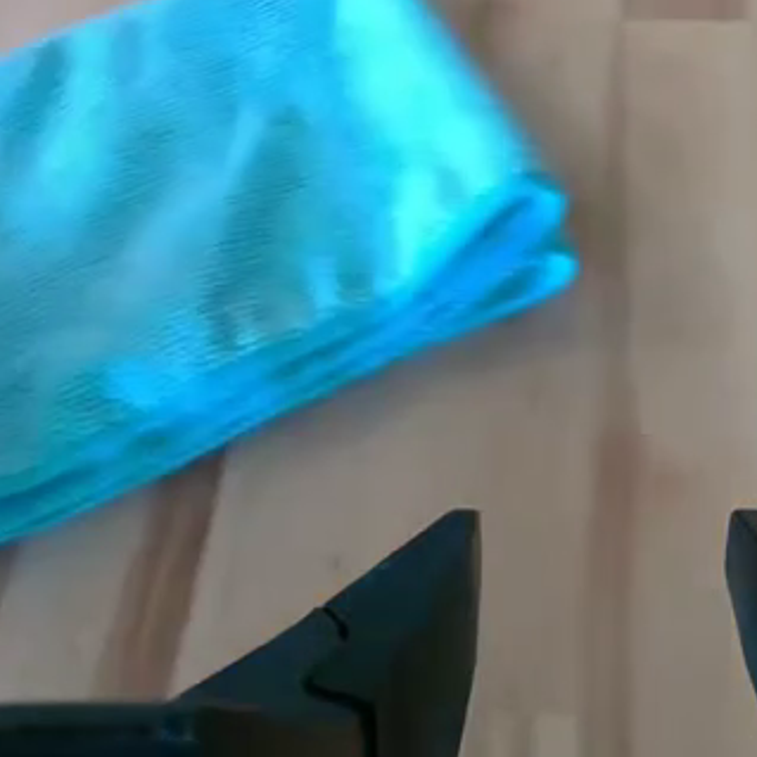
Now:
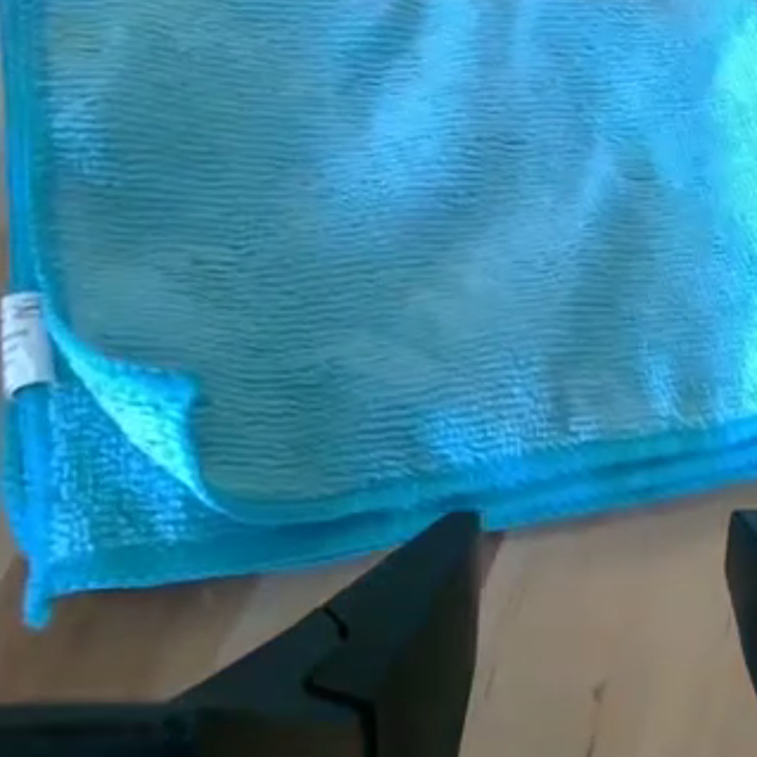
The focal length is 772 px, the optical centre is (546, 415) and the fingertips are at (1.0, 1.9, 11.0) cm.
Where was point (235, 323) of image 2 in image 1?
out of view
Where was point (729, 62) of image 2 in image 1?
out of view
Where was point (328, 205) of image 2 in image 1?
[11, 242]
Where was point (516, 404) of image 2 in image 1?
[180, 339]
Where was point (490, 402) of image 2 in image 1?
[158, 344]
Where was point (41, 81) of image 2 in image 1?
out of view
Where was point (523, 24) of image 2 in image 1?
[151, 35]
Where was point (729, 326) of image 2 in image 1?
[379, 212]
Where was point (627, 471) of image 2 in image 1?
[303, 365]
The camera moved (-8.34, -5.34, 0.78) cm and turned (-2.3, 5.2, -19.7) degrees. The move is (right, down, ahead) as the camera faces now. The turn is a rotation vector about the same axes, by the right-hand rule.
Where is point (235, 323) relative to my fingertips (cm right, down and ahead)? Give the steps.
Same point in image 1: out of view, so can't triangulate
Estimated depth ≈ 16.0 cm
Right of the camera = (x - centre x) × depth / focal length = (235 - 546) × 16.0 / 772 = -6.4 cm
Down from the camera = (y - centre y) × depth / focal length = (323 - 415) × 16.0 / 772 = -1.9 cm
From the fingertips = (right, down, depth) - fingertips = (-6.4, -1.9, 16.0) - (1.0, 1.9, 11.0) = (-7.4, -3.8, 5.0) cm
Is that point where the fingertips would close? no
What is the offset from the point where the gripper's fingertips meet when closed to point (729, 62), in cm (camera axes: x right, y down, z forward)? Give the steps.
Same point in image 1: out of view, so can't triangulate
Estimated depth ≈ 20.9 cm
Right of the camera = (x - centre x) × depth / focal length = (729 - 546) × 20.9 / 772 = 5.0 cm
Down from the camera = (y - centre y) × depth / focal length = (62 - 415) × 20.9 / 772 = -9.6 cm
From the fingertips = (right, down, depth) - fingertips = (5.0, -9.6, 20.9) - (1.0, 1.9, 11.0) = (4.0, -11.5, 9.9) cm
Is that point where the fingertips would close? no
